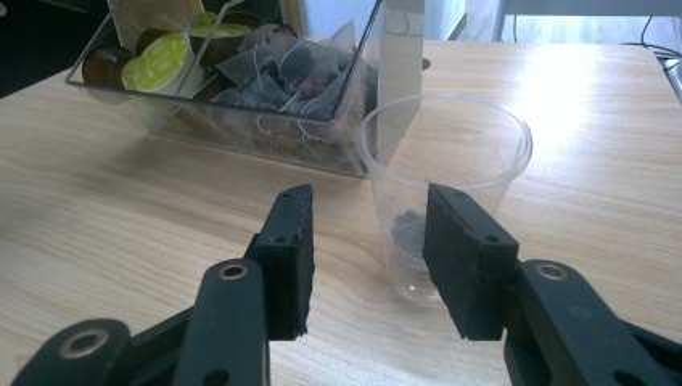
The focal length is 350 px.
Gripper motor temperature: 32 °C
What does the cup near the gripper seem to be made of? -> It seems to be made of thin, clear plastic.
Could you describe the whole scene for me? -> A black two-fingered gripper reaches over a light wood-patterned table toward a clear, see-through cup. Behind the cup is a transparent container with a dark rim, holding what look like tea bags and coffee capsules, some with bright green lids. Bright light reflects off the table on the right.
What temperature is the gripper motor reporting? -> The gripper motor is reporting 32 °C.
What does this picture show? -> It shows a black robot gripper in front of a clear cup on a wooden-looking table, with a see-through container of tea bags and capsules behind it.
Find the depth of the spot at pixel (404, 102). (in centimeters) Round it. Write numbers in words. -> seventeen centimetres
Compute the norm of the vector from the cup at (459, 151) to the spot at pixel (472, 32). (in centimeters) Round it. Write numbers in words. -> two hundred thirty-three centimetres
